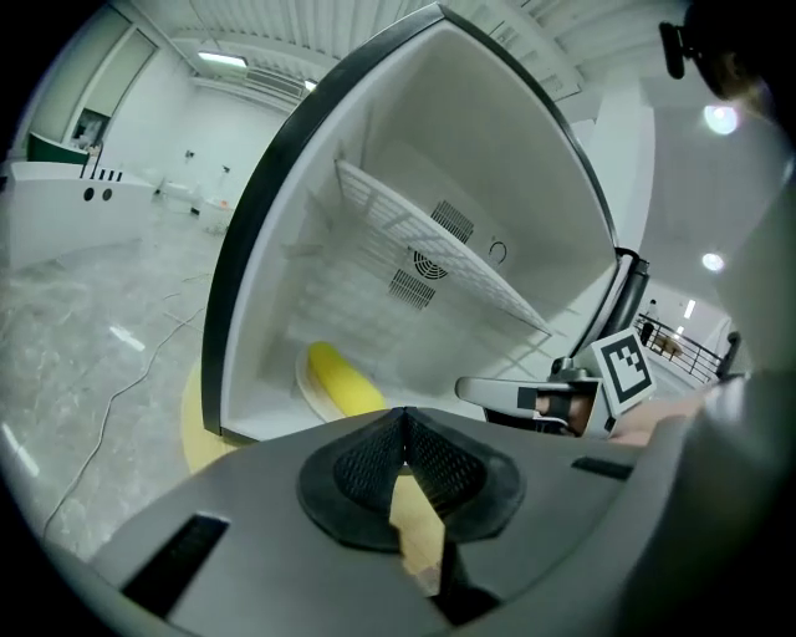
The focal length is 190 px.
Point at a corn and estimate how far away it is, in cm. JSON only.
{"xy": [345, 380], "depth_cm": 24.2}
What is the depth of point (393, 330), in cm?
37.3
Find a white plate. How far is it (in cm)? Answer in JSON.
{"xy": [309, 397], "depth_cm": 22.6}
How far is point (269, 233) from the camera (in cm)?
9.2
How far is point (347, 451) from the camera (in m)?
0.063
